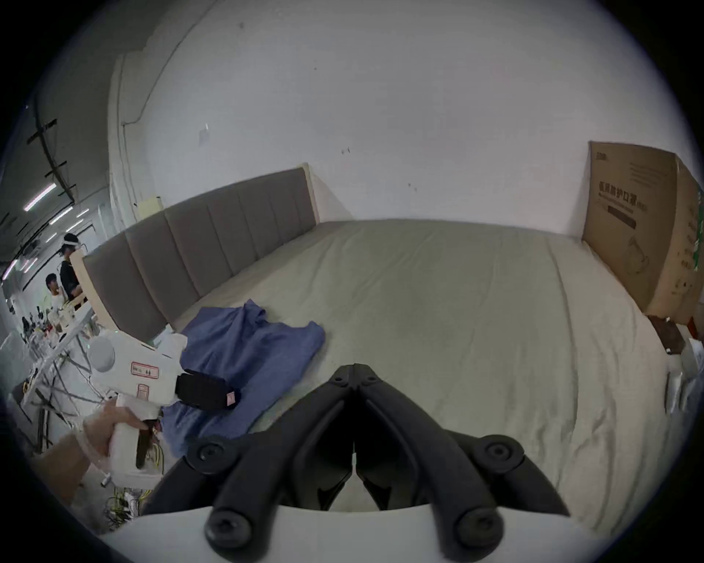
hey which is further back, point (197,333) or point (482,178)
point (482,178)
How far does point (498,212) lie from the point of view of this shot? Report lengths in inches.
~30.7in
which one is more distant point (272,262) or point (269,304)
point (272,262)
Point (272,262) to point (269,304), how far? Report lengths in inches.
~12.1in
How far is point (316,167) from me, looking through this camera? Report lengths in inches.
~42.4in
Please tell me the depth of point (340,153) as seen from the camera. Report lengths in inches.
~38.3in
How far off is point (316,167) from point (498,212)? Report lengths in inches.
~39.1in
